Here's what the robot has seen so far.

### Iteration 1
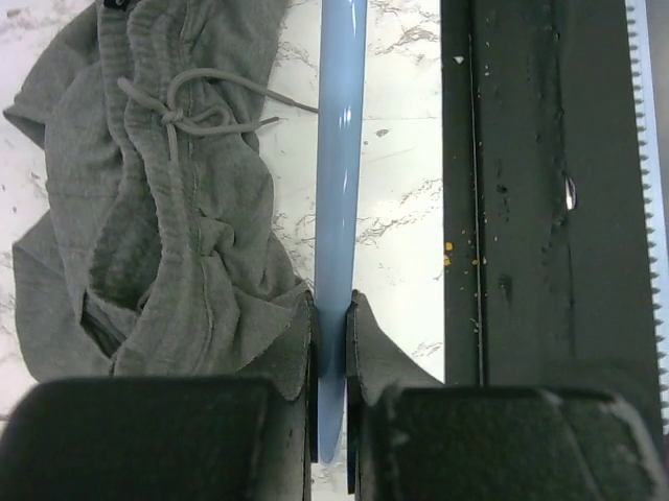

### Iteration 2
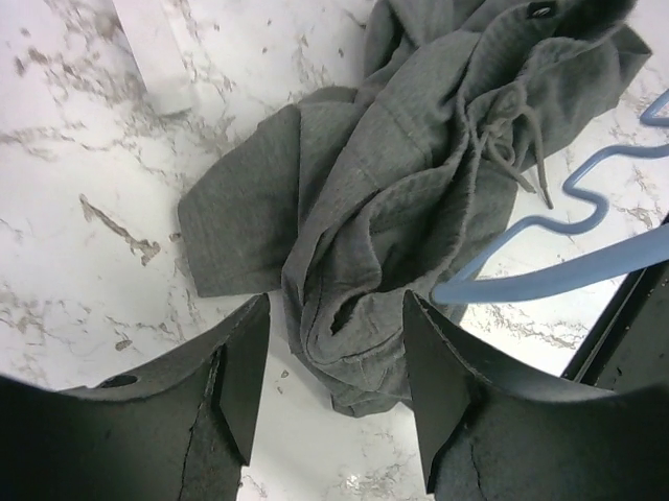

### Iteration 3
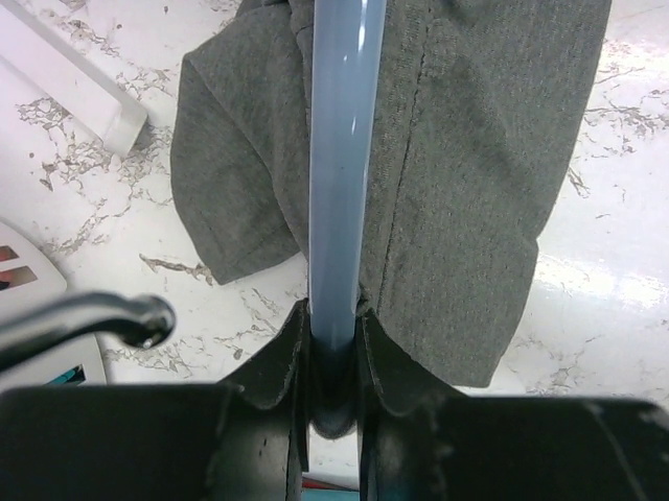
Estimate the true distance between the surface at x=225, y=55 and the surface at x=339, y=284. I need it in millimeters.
Approximately 177 mm.
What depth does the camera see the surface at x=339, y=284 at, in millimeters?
109 mm.
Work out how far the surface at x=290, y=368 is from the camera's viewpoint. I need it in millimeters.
Maybe 82 mm.
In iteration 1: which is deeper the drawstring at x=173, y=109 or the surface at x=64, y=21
Farther: the surface at x=64, y=21
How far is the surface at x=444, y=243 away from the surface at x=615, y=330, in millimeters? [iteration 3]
That's roughly 112 mm.
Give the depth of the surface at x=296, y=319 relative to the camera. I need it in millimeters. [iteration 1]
About 114 mm.
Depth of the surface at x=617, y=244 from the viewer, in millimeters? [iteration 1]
The depth is 291 mm.
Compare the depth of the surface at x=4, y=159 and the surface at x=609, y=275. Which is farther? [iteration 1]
The farther one is the surface at x=4, y=159.
